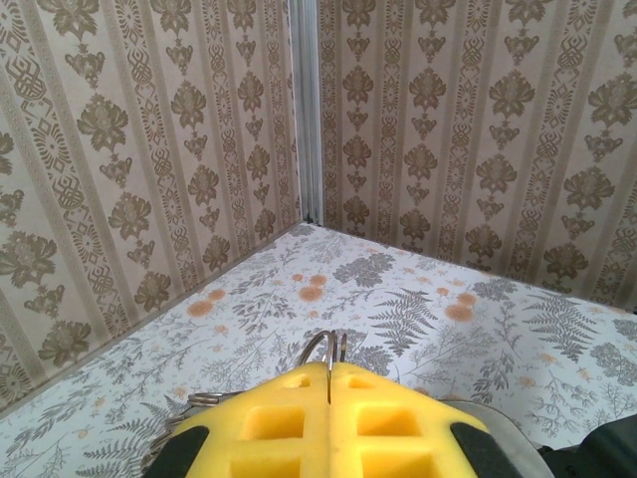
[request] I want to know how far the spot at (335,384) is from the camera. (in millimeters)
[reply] approx. 78 millimeters
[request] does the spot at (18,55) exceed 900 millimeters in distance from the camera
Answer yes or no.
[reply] no
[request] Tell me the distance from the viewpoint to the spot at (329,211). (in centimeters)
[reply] approx. 93.7 centimeters
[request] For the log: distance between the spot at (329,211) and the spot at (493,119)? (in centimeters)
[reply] approx. 41.7 centimeters
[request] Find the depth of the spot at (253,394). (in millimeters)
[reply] approx. 75 millimeters
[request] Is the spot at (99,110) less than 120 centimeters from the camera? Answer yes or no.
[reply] yes
